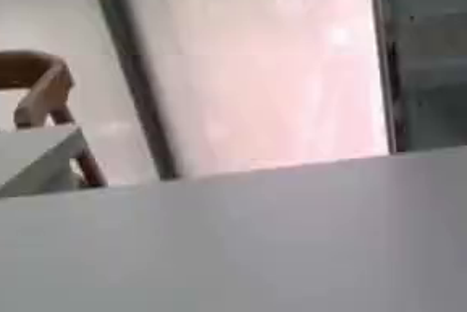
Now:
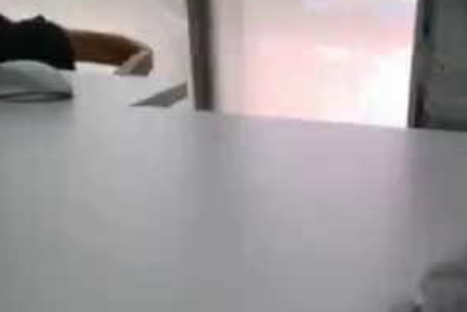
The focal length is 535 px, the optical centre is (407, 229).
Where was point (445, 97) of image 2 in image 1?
[422, 63]
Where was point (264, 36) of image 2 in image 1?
[196, 18]
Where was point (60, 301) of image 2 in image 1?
out of view
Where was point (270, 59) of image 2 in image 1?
[210, 43]
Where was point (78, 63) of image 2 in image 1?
out of view
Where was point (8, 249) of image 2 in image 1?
out of view
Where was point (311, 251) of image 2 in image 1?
out of view
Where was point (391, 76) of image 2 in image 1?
[353, 37]
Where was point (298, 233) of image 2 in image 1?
out of view
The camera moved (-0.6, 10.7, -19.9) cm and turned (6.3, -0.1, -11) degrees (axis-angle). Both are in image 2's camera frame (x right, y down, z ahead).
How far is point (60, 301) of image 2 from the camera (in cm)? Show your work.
In image 1: out of view, so can't triangulate
Depth by eye ≈ 26.0 cm
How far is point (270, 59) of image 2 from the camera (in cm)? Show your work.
In image 1: (210, 43)
Lens distortion: small
Without the rotation = (210, 43) rotated by (-6.3, 0.1, 11) degrees = (250, 74)
Shift in x = 250 - 270 = -20 px
Pixels from centre = 250 - 407 = -157 px
Depth = (focal length · move right - pixels from centre · move ahead) / shift = (535 · (-0.6) - (-157) · (-19.9)) / (-20) = (-321 - 3124.3) / (-20) = -3445.3 / (-20) = 172.3 cm
